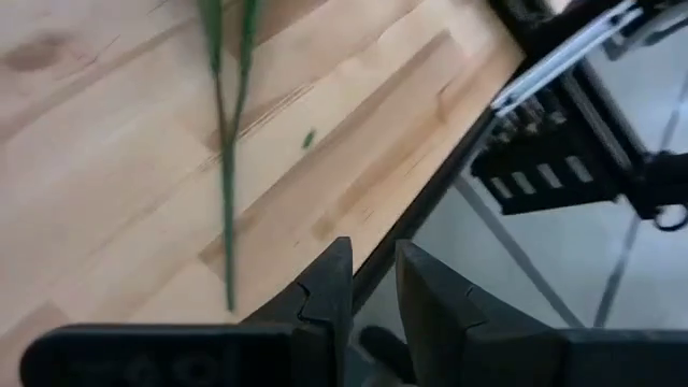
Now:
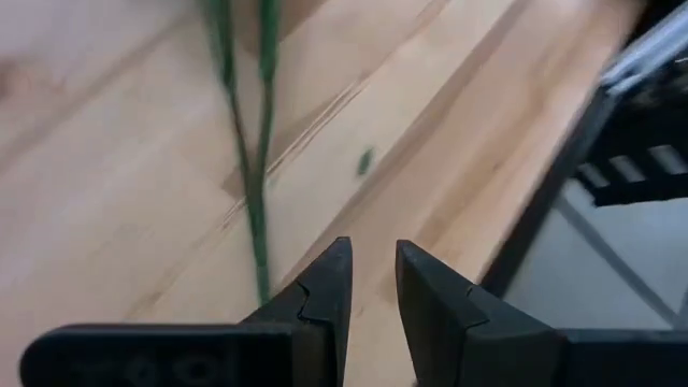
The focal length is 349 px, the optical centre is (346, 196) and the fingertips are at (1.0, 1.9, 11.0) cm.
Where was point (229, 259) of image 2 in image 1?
[204, 193]
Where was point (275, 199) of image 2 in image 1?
[242, 156]
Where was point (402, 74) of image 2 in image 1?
[342, 82]
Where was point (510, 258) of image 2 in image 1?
[415, 221]
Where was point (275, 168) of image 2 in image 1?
[244, 134]
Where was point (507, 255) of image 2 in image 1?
[411, 218]
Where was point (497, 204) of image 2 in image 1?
[406, 182]
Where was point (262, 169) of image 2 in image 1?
[235, 132]
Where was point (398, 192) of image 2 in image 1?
[331, 164]
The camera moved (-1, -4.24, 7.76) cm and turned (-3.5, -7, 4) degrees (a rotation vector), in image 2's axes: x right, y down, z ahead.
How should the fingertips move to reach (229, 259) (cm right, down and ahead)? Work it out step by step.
Same point in image 1: (204, 193)
Lens distortion: small
Without the rotation = (204, 193) rotated by (3.5, 7, -4) degrees = (251, 180)
Disparity in y = 180 - 259 = -79 px
Pixels from centre = 180 - 196 = -16 px
Depth = (focal length × move down - pixels from centre × move ahead) / disparity = (349 × (-4.24) - (-16) × 7.76) / (-79) = (-1479.76 - (-124.16)) / (-79) = -1355.6 / (-79) = 17.2 cm
Right of the camera = (x - centre x) × depth / focal length = (229 - 346) × 17.2 / 349 = -5.8 cm
Down from the camera = (y - centre y) × depth / focal length = (259 - 196) × 17.2 / 349 = 3.1 cm
Offset = (right, down, depth) - fingertips = (-5.8, 3.1, 17.2) - (1.0, 1.9, 11.0) = (-6.8, 1.2, 6.2) cm
If I closed now, would that point be between the fingertips? no
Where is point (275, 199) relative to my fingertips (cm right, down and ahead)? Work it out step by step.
Same point in image 1: (242, 156)
Lens distortion: small
Without the rotation = (242, 156) rotated by (3.5, 7, -4) degrees = (283, 141)
Disparity in y = 141 - 199 = -58 px
Pixels from centre = 141 - 196 = -55 px
Depth = (focal length × move down - pixels from centre × move ahead) / disparity = (349 × (-4.24) - (-55) × 7.76) / (-58) = (-1479.76 - (-426.8)) / (-58) = -1052.96 / (-58) = 18.2 cm
Right of the camera = (x - centre x) × depth / focal length = (275 - 346) × 18.2 / 349 = -3.7 cm
Down from the camera = (y - centre y) × depth / focal length = (199 - 196) × 18.2 / 349 = 0.2 cm
Offset = (right, down, depth) - fingertips = (-3.7, 0.2, 18.2) - (1.0, 1.9, 11.0) = (-4.7, -1.7, 7.2) cm
If I closed now, would that point be between the fingertips? no
